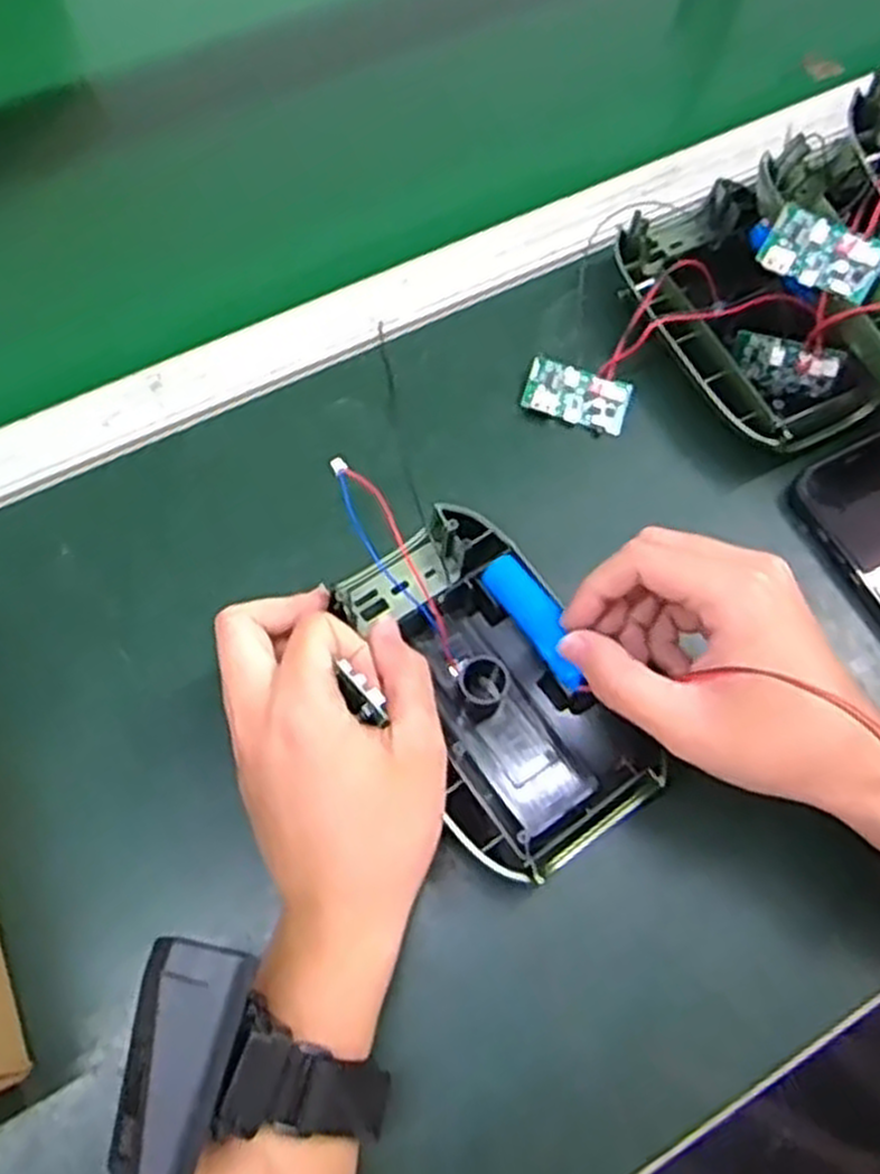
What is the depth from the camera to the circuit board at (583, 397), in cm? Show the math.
Edges: (525, 381), (627, 413)
Actual span parallel to the image plane: about 5.8 cm
Span in the image = sqrt((627 - 525)^2 + (413 - 381)^2) = 107 px
Focal length: about 900 px
Depth = focal length * actual span / span in the image = 900 * 5.8 / 107 = 48.8 cm
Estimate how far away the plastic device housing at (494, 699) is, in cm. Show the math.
Edges: (389, 551), (592, 842)
Actual span parallel to the image plane: about 15.9 cm
Span in the image = sqrt((592 - 389)^2 + (842 - 551)^2) = 355 px
Depth = focal length * actual span / span in the image = 900 * 15.9 / 355 = 40.3 cm
